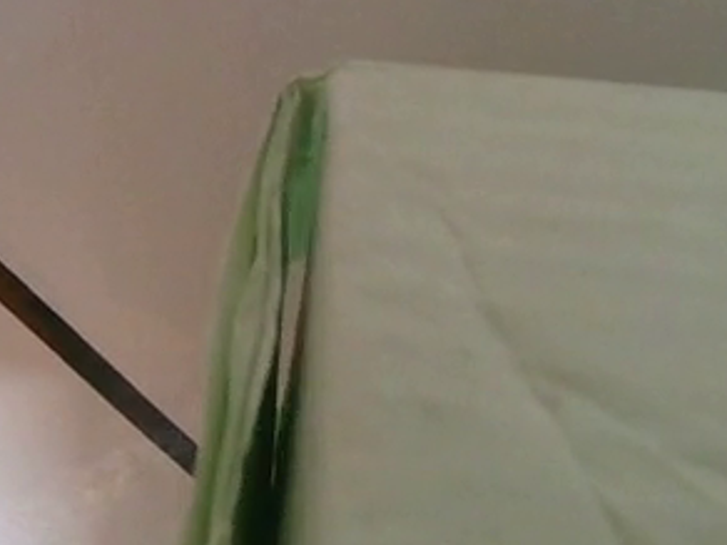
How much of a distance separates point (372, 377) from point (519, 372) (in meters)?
0.011

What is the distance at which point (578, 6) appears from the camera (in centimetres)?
8.7

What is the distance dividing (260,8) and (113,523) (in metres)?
0.068

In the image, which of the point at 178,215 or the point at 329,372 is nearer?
the point at 329,372

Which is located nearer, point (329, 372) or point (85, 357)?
point (329, 372)

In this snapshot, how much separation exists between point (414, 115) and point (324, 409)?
29 mm

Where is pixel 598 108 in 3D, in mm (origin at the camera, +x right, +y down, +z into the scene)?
(20, -14, 87)

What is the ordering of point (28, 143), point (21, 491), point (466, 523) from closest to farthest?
point (466, 523) → point (28, 143) → point (21, 491)

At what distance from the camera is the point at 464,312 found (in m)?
0.076

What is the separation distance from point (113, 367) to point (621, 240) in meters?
0.056

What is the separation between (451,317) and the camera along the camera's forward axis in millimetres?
76

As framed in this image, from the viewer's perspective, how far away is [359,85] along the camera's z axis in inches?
3.39

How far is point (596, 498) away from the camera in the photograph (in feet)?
0.230

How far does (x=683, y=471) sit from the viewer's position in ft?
0.237

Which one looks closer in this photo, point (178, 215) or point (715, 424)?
point (715, 424)

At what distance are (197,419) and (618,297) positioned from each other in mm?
53

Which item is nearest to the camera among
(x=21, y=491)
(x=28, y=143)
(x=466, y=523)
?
(x=466, y=523)

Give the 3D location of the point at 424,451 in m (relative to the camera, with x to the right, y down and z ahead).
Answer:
(0.004, 0.013, 0.070)

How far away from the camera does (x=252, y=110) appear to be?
9.1 cm

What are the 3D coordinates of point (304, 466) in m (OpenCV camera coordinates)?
(-0.004, 0.014, 0.071)

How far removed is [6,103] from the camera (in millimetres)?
90

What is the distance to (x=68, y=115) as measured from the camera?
91 mm

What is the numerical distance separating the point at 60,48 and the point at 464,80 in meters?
0.036
